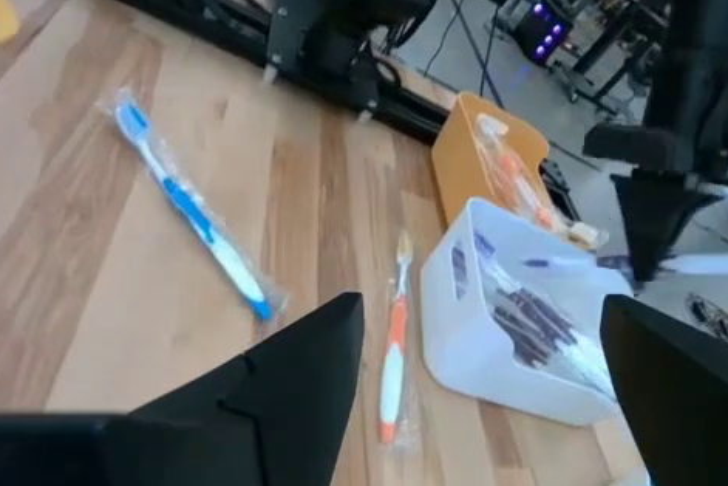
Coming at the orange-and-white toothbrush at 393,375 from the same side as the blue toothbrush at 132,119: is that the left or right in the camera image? Left
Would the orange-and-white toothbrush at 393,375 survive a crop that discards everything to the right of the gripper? Yes
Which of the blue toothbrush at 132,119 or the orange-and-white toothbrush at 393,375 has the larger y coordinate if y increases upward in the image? The blue toothbrush
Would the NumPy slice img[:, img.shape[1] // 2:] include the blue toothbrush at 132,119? No
